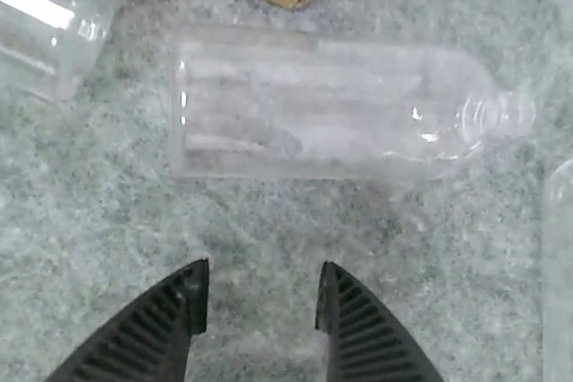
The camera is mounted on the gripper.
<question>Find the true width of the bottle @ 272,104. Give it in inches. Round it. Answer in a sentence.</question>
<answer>Width-wise, the bottle @ 272,104 comes in at 2 in.</answer>
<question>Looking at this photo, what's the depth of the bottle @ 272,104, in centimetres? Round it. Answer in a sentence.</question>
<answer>The camera sees the bottle @ 272,104 at a depth of 16 cm.</answer>
